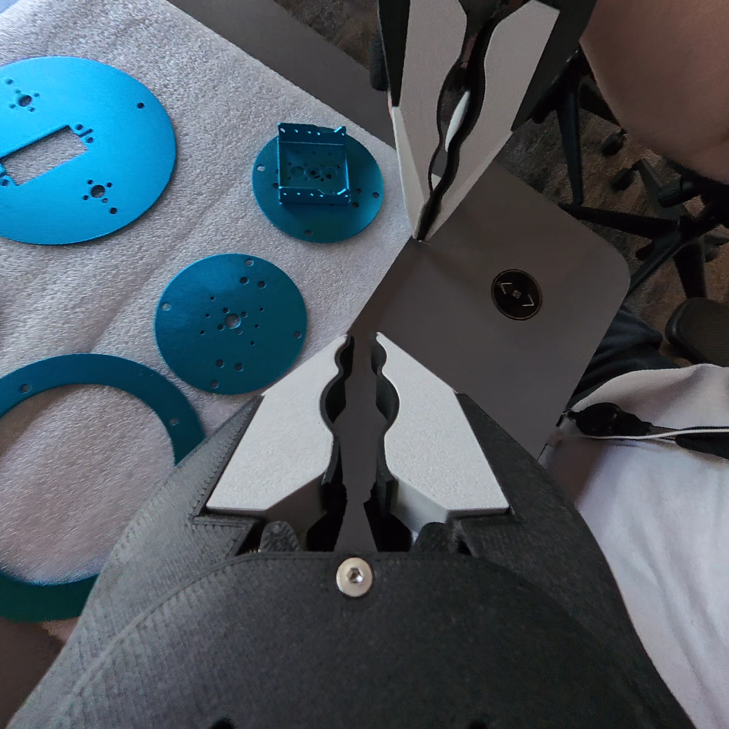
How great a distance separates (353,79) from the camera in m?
0.21

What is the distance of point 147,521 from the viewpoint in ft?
0.20

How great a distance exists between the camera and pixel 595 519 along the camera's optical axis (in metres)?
0.20

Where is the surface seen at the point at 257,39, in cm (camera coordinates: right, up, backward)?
(-7.2, 21.8, -20.5)

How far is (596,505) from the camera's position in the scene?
0.20m

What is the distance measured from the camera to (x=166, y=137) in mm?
181

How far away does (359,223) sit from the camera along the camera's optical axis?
18.7 cm

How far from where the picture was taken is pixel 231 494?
67 mm

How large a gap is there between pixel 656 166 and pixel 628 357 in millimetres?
1383

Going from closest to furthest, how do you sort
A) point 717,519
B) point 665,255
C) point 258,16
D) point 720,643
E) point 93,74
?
point 720,643, point 717,519, point 93,74, point 258,16, point 665,255

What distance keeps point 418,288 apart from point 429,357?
1.74 inches

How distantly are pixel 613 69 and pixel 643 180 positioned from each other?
117.4 centimetres

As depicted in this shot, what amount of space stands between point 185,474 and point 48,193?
0.660 ft

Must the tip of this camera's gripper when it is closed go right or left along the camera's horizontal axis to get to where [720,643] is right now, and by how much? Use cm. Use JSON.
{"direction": "right", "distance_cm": 15.4}

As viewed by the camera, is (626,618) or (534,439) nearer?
(626,618)

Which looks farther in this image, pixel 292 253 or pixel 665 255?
pixel 665 255

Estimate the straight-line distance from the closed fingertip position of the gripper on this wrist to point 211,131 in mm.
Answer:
163

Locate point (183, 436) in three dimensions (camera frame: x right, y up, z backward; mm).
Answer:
(-92, -36, -155)

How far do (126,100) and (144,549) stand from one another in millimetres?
250

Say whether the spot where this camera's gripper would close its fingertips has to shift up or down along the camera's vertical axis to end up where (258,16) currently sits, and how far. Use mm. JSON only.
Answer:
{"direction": "up", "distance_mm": 223}

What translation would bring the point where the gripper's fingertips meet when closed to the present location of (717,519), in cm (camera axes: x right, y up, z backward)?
(18.1, -9.3, -0.4)

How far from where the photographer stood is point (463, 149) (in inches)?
6.00

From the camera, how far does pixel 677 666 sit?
5.59 inches

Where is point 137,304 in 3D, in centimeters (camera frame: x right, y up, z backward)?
(-12.3, 3.2, -16.5)

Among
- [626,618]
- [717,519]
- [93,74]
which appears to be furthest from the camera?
[93,74]

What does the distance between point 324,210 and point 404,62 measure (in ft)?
0.25

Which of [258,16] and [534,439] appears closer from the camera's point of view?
[534,439]
